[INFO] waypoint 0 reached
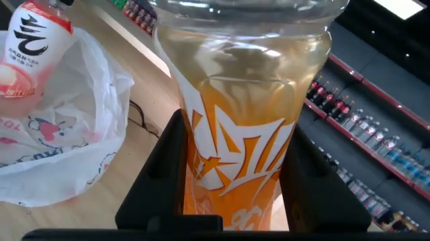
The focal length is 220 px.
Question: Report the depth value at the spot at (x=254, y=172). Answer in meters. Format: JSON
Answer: {"result_m": 0.092}

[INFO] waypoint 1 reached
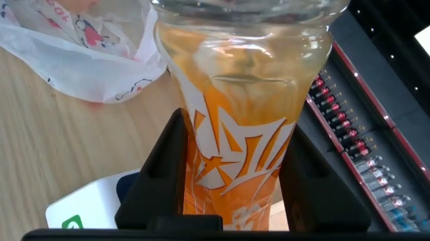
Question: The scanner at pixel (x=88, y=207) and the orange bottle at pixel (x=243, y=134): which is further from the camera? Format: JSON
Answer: {"result": "scanner"}

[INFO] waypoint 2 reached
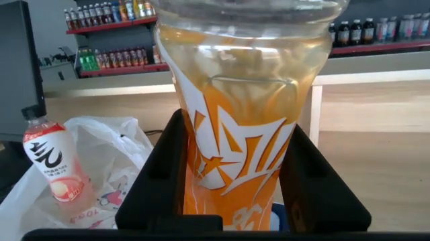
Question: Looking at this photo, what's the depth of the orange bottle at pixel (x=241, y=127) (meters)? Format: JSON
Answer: {"result_m": 0.079}

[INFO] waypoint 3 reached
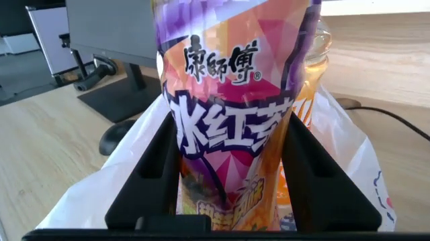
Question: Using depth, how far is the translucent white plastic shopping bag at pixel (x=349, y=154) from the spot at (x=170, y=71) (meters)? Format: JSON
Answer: {"result_m": 0.200}

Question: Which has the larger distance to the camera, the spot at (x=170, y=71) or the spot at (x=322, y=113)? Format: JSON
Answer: {"result": "spot at (x=322, y=113)"}

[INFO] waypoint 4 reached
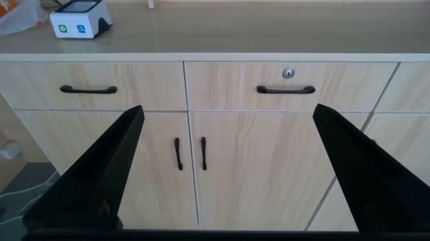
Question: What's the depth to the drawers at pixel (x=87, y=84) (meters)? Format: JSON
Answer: {"result_m": 0.508}

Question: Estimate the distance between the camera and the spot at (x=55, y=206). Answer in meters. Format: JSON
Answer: {"result_m": 0.062}

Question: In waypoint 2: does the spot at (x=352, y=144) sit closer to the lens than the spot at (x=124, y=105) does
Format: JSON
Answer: {"result": true}

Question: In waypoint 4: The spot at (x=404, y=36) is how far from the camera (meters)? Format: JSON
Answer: {"result_m": 0.528}

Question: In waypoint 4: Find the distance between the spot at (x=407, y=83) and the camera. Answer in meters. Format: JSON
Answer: {"result_m": 0.500}

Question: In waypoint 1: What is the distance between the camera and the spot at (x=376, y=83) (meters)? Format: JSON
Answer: {"result_m": 1.886}

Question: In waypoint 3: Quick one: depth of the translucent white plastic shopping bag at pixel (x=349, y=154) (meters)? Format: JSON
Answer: {"result_m": 0.209}

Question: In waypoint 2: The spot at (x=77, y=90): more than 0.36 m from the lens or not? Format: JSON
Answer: {"result": true}

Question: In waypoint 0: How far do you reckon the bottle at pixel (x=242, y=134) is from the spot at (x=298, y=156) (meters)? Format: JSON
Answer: {"result_m": 0.027}

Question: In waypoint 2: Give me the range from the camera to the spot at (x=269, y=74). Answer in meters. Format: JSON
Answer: {"result_m": 0.071}

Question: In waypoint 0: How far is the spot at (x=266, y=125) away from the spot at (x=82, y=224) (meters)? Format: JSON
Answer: {"result_m": 0.304}

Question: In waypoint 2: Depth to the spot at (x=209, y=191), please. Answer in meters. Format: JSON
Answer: {"result_m": 0.101}

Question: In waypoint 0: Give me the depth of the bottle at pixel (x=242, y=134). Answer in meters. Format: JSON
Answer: {"result_m": 0.080}

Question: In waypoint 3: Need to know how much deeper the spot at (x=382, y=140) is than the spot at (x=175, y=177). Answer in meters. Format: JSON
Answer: {"result_m": 0.207}

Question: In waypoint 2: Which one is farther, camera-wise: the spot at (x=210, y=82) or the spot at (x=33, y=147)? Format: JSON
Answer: {"result": "spot at (x=33, y=147)"}

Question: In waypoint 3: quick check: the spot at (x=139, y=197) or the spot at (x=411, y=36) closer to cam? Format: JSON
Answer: {"result": "spot at (x=139, y=197)"}

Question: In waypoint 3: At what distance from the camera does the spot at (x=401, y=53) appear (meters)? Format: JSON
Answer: {"result_m": 0.345}

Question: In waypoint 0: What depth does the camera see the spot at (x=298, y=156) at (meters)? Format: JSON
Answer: {"result_m": 0.089}

